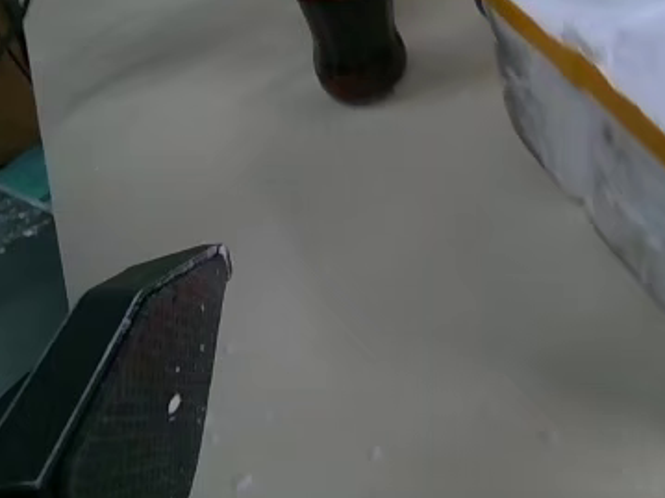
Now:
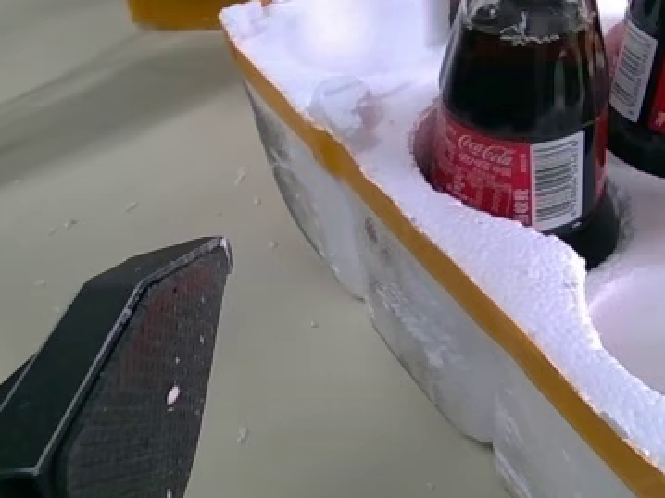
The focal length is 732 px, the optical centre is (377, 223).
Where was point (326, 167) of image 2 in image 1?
[572, 82]
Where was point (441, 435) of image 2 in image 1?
[651, 311]
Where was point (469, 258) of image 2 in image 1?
out of view
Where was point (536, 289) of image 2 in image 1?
out of view
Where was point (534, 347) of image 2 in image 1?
out of view
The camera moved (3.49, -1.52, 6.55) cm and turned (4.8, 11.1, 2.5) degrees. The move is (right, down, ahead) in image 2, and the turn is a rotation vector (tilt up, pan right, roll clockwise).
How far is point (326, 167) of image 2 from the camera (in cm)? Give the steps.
Same point in image 1: (572, 82)
Lens distortion: small
Without the rotation = (572, 82) rotated by (-4.8, -11.1, -2.5) degrees = (420, 143)
Shift in x = 420 − 326 = 94 px
Pixels from centre = 420 − 377 = 43 px
Depth = (focal length × move right − pixels from centre × move ahead) / shift = (732 × 3.49 − 43 × 6.55) / 94 = (2554.68 − 281.65) / 94 = 2273.03 / 94 = 24.2 cm
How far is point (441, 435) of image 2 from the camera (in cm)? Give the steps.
Same point in image 1: (651, 311)
Lens distortion: small
Without the rotation = (651, 311) rotated by (-4.8, -11.1, -2.5) degrees = (505, 359)
Shift in y = 359 − 435 = -76 px
Pixels from centre = 359 − 223 = 136 px
Depth = (focal length × move down − pixels from centre × move ahead) / shift = (732 × (-1.52) − 136 × 6.55) / (-76) = (-1112.64 − 890.8) / (-76) = -2003.44 / (-76) = 26.4 cm
